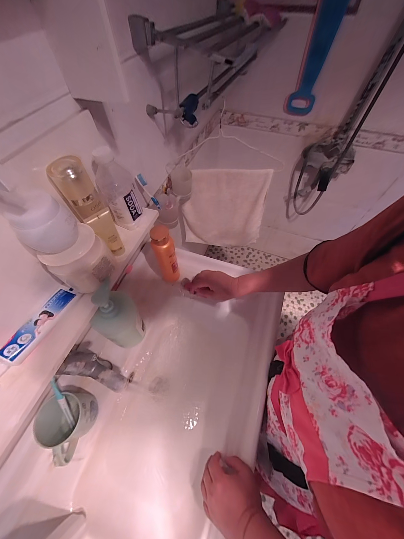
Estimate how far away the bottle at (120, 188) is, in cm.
40.7
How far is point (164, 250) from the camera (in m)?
0.562
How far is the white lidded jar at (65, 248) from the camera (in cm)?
32.0
